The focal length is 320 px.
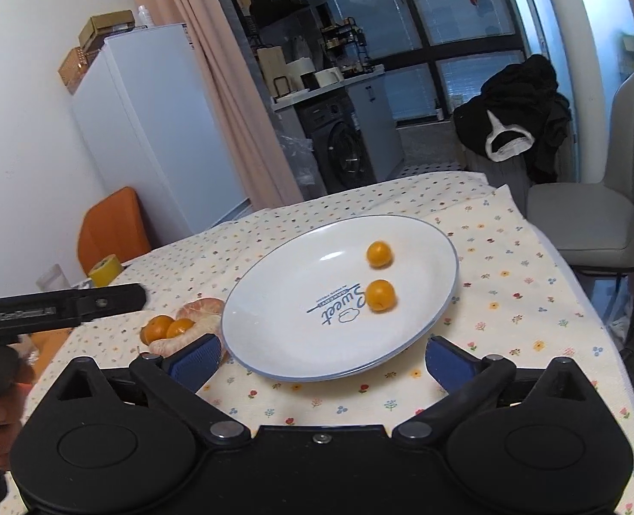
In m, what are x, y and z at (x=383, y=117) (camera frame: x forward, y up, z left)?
(2.342, 1.118, -0.527)

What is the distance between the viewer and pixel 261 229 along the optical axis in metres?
0.50

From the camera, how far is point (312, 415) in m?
0.20

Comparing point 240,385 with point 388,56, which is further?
point 388,56

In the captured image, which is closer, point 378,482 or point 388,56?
point 378,482

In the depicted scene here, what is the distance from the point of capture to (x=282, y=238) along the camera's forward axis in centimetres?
46.3

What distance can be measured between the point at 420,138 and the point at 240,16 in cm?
178.5

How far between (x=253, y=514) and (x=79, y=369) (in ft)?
0.23

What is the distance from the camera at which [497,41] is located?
5.621ft

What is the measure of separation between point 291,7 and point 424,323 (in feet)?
7.93

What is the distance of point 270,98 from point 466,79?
1678 millimetres

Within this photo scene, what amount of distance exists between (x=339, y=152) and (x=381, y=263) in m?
1.66

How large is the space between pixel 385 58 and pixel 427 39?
0.42 m

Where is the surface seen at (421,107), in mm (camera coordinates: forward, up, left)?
(2433, 1288, -890)

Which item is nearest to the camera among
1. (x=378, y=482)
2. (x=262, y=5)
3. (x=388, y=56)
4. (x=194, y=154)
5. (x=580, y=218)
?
(x=378, y=482)

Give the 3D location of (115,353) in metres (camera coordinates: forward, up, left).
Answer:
(0.348, -0.125, 0.266)

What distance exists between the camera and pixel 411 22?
200.2 centimetres

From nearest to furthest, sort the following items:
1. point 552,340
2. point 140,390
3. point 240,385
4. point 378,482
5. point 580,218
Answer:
1. point 378,482
2. point 140,390
3. point 552,340
4. point 240,385
5. point 580,218

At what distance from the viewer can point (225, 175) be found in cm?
122.6

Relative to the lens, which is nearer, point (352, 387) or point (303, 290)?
point (352, 387)

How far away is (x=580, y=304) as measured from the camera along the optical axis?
0.18 meters

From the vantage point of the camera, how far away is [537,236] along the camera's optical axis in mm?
259

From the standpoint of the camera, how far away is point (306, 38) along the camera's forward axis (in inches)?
92.39
